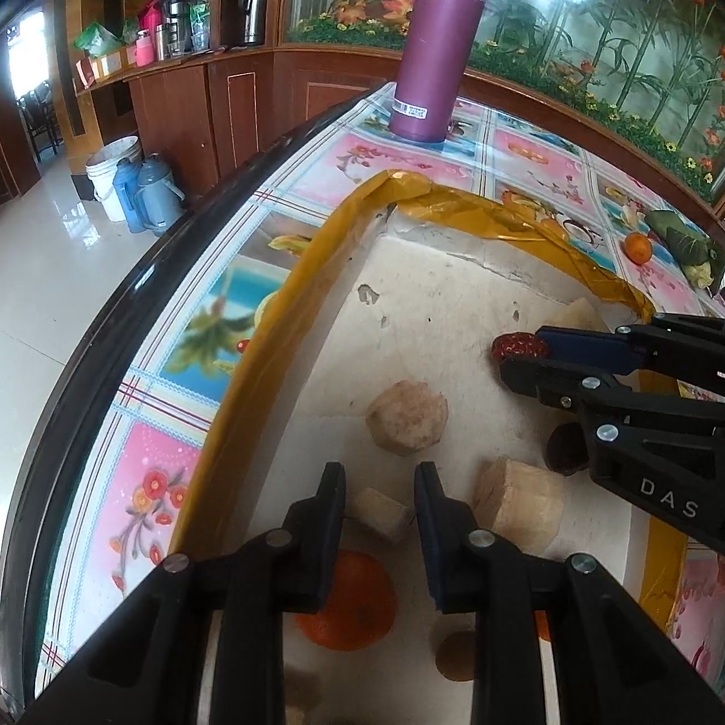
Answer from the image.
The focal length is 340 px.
For the pale beige chunk to get to the pale block at column 520, row 505, it must be dragged across the image to the right.
the depth move for the white foam tray at column 439, row 290 to reach the pale block at column 520, row 505, relative to the camera, is closer
Compared with the white foam tray at column 439, row 290, the pale beige chunk is, in distance from the camera, closer.
Toward the white foam tray at column 439, row 290, the pale beige chunk must move in the image in this vertical direction: up.
Toward the pale block at column 520, row 505, the white foam tray at column 439, row 290 must move in the image in this vertical direction: down.
